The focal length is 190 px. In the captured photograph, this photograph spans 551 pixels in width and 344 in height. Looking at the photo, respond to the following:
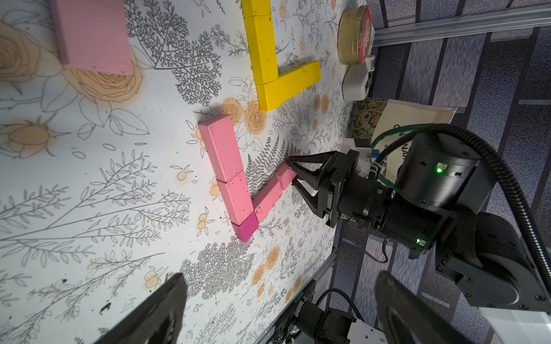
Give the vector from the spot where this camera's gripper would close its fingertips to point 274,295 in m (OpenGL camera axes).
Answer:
(-0.008, -0.185, -0.294)

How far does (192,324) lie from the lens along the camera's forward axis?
0.227 meters

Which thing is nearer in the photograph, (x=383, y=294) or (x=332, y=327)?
(x=383, y=294)

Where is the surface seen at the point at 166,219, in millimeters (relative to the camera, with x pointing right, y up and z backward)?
(-101, -42, -175)

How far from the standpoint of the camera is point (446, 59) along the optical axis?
0.568 m

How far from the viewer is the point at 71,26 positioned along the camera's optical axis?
100 millimetres

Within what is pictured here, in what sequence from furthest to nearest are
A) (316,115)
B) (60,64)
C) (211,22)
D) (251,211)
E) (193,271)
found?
(316,115)
(251,211)
(193,271)
(211,22)
(60,64)

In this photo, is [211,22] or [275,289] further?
[275,289]

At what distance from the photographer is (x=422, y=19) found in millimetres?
560

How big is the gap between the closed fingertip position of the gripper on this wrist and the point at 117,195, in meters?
0.131

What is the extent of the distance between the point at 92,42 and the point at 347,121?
542 millimetres

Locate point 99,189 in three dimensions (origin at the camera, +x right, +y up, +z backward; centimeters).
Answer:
(-12.3, -1.2, -13.2)

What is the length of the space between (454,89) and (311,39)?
1.699 feet

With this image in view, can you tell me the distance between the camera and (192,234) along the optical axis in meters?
0.201

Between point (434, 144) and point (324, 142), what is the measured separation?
26.5 centimetres

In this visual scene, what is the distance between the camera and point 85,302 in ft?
0.454

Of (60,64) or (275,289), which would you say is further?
(275,289)

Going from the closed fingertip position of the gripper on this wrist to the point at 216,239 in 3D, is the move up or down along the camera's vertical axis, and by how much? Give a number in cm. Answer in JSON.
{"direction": "down", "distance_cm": 2.6}

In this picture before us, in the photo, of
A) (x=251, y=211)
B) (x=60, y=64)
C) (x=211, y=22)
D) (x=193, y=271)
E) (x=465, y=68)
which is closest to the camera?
(x=60, y=64)

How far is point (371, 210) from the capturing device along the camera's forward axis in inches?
9.45

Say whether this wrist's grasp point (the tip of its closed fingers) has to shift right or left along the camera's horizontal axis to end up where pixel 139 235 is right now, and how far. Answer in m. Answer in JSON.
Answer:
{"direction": "left", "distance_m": 0.115}

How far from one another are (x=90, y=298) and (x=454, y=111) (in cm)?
65.7

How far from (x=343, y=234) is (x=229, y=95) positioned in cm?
69.2

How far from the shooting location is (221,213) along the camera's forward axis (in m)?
0.229

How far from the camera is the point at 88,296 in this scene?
0.139 meters

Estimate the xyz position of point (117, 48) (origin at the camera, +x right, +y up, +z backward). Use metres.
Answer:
(-0.096, 0.069, -0.115)
